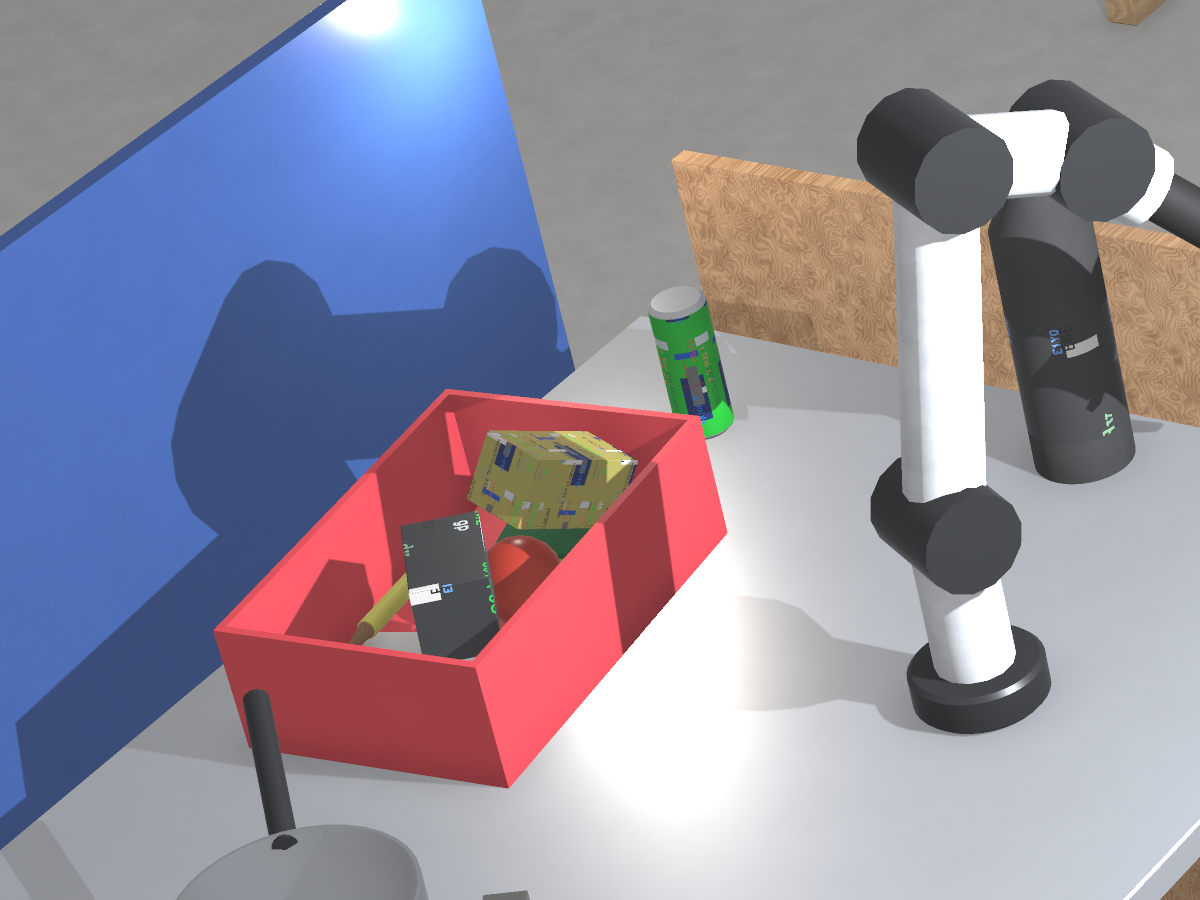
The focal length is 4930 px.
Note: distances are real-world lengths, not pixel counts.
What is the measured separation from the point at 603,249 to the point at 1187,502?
2.699m

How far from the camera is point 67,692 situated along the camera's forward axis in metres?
4.284

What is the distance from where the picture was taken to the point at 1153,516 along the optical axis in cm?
414.2

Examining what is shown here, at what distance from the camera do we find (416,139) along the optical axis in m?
4.514

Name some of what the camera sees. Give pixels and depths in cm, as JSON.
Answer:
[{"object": "box", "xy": [549, 478], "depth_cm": 415.6}]

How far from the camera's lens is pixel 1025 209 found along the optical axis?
409.4cm

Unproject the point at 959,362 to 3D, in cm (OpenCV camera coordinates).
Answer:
(27.6, -6.7, 379.1)

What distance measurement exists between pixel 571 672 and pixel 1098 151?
637 mm

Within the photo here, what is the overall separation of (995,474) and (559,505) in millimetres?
383

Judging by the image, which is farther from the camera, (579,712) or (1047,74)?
(1047,74)

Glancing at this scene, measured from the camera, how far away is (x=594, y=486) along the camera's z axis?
4.201 m

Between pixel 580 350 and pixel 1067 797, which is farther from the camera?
pixel 580 350

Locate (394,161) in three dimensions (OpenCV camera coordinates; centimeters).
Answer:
(-18.7, -26.3, 449.6)

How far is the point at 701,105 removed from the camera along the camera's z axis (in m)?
7.093

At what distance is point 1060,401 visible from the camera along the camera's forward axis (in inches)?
164.15

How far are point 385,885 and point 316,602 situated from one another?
17.21 inches

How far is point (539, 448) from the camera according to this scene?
13.684 feet

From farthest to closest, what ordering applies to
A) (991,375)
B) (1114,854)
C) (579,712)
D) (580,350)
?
(580,350) → (991,375) → (579,712) → (1114,854)
